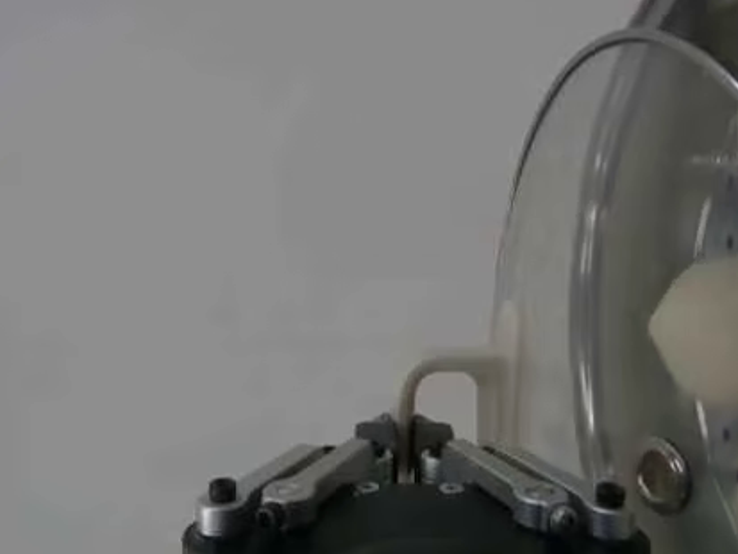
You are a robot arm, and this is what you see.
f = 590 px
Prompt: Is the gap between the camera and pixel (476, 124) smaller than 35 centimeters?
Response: nope

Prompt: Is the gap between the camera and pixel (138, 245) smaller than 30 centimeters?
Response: nope

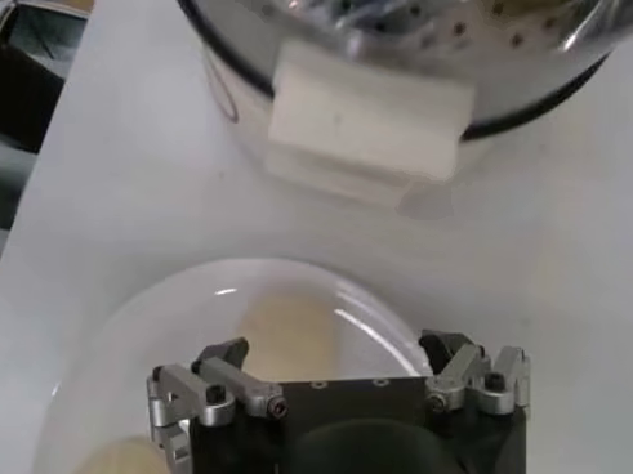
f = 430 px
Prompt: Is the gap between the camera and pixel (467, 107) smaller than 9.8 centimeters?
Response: nope

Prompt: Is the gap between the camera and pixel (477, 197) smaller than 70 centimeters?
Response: yep

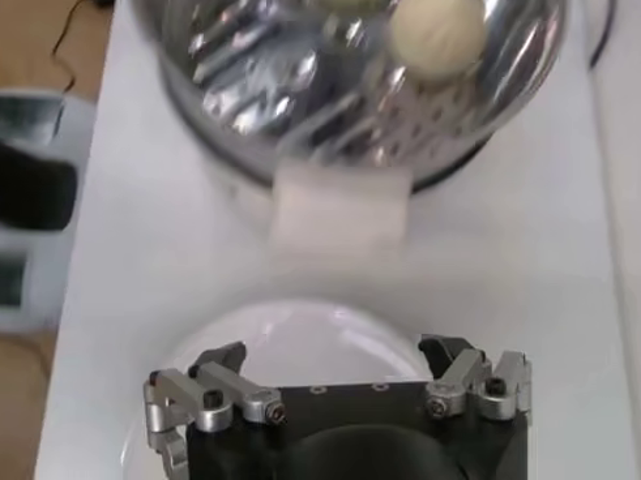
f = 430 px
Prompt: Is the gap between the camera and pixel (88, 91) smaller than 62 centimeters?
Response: nope

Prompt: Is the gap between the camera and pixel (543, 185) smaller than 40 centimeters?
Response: nope

